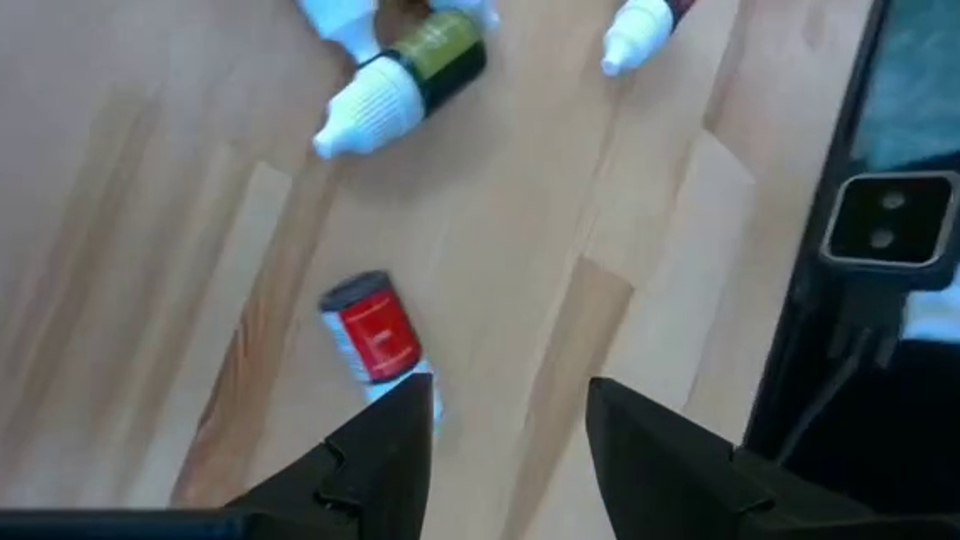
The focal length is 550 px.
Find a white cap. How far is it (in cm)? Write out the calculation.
Location: (375, 110)
Endpoints: (328, 157), (409, 76)
Apparent span = √((409 − 328)² + (157 − 76)²) = 115 px
True span ≈ 2.8 cm
Distance from the camera = focal length × true span / apparent span = 550 × 2.8 / 115 = 13.4 cm
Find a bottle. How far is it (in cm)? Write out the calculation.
Location: (427, 66)
Endpoints: (375, 58), (421, 121)
Apparent span = √((421 − 375)² + (121 − 58)²) = 78 px
True span ≈ 1.9 cm
Distance from the camera = focal length × true span / apparent span = 550 × 1.9 / 78 = 13.4 cm
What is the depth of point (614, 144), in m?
0.190
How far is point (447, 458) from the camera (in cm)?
17.3
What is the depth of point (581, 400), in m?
0.201
